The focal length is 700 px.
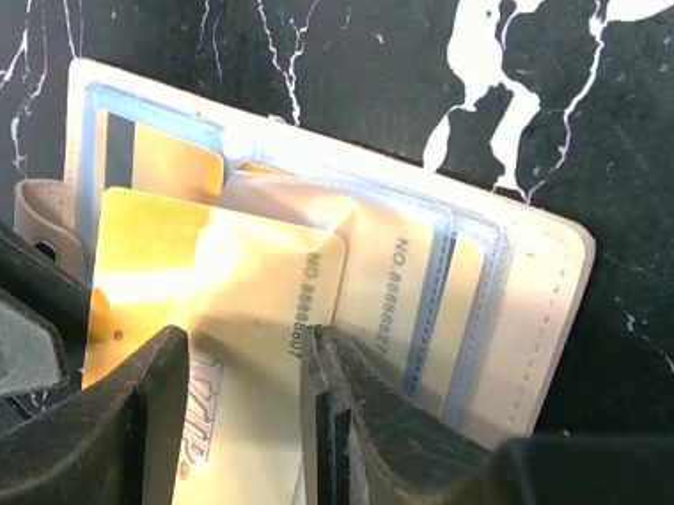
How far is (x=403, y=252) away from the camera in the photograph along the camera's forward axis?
142mm

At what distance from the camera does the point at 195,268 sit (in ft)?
0.492

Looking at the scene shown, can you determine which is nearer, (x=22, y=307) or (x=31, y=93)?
(x=22, y=307)

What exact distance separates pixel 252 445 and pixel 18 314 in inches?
2.35

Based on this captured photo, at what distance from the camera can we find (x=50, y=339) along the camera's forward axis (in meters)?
0.139

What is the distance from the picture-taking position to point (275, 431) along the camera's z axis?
158mm

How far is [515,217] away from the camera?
5.07 inches

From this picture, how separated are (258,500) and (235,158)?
82mm

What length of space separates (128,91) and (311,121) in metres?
0.062

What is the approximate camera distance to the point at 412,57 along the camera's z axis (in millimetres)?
138

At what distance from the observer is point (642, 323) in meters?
0.121

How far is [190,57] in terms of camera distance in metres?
0.177

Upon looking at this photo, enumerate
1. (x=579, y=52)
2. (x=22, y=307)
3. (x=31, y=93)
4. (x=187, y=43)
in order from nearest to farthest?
(x=579, y=52)
(x=22, y=307)
(x=187, y=43)
(x=31, y=93)

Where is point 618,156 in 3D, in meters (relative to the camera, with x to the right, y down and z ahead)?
(0.046, -0.016, 0.118)

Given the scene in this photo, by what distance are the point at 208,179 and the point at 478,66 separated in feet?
0.238

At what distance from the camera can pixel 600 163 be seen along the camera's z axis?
120 mm

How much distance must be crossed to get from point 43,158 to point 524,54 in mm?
170

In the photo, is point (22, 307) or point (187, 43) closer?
point (22, 307)

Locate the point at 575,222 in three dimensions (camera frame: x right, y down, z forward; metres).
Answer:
(0.041, -0.005, 0.125)

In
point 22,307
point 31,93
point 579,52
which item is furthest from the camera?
point 31,93

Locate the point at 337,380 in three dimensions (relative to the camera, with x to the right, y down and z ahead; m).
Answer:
(0.000, 0.020, 0.107)

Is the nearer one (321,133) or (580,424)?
(580,424)

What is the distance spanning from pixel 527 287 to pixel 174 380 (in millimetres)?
66
